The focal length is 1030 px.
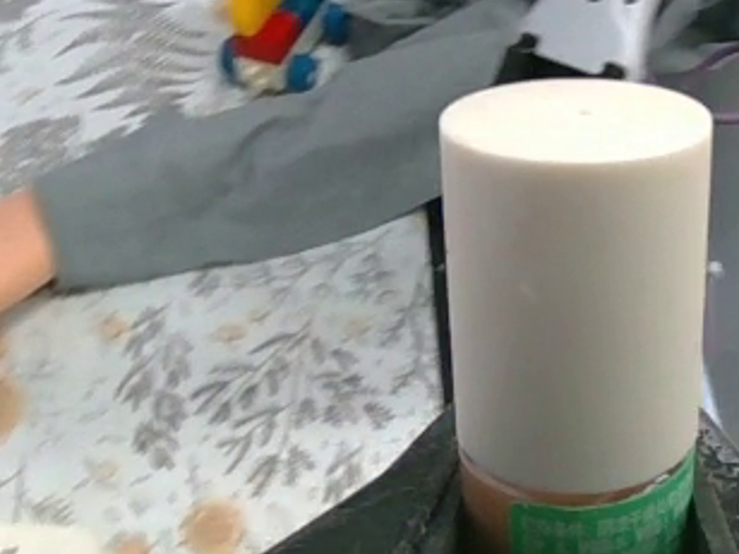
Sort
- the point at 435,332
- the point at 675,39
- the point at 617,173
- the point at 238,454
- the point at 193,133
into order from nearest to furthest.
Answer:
the point at 617,173 < the point at 238,454 < the point at 435,332 < the point at 193,133 < the point at 675,39

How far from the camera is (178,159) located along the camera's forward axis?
2.065 feet

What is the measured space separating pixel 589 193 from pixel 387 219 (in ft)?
1.892

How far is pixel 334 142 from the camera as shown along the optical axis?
0.641 meters

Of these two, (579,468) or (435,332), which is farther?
(435,332)

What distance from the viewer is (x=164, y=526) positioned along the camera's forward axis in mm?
523

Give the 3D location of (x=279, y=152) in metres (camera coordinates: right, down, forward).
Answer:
(-0.050, -0.074, 0.641)

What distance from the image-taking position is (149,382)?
0.579 m

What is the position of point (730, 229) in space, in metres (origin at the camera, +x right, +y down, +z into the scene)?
(0.234, -0.032, 0.645)

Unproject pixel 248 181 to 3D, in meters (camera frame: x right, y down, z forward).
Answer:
(-0.068, -0.057, 0.640)

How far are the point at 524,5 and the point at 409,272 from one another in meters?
0.204

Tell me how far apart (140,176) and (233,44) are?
154mm

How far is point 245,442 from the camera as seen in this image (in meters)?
0.553

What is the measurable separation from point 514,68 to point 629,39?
59 millimetres

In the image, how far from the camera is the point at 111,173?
2.021ft

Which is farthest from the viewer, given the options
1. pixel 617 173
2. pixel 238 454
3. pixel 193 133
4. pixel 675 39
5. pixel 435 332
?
pixel 675 39

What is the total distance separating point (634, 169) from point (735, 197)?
627 mm

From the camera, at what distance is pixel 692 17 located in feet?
2.401

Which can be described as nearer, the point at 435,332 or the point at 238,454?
the point at 238,454

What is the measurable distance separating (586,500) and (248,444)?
18.43 inches

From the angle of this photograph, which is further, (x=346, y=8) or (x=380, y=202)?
(x=346, y=8)

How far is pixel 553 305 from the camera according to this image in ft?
0.278

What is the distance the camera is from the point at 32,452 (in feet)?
1.814
